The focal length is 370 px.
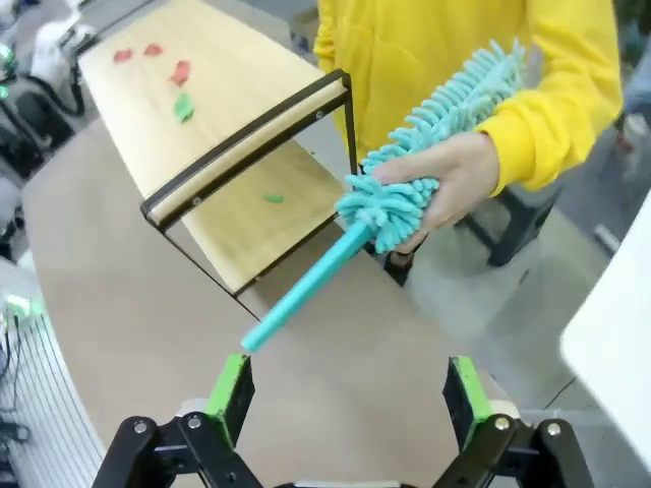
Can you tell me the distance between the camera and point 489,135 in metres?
0.269

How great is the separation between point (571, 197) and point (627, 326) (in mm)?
1290

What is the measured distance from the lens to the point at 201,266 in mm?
637

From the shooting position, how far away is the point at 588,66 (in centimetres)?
29.6

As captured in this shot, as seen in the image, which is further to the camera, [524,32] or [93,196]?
[93,196]

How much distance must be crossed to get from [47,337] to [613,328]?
129.4 cm

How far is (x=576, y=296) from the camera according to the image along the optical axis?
1.336 meters

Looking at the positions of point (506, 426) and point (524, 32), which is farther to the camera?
point (524, 32)

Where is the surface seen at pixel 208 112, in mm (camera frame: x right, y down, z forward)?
(-108, -130, 314)

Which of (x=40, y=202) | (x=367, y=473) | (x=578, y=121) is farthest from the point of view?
(x=40, y=202)

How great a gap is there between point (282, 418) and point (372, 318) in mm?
210

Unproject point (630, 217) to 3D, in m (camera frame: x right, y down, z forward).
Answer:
(1.601, -0.184, 1.439)

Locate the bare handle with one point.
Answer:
[306, 290]

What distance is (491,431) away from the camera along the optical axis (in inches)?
3.41

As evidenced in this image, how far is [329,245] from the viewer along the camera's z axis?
623mm

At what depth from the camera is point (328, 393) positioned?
1.725 ft

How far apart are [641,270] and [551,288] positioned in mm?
909

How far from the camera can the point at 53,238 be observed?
2.352 ft
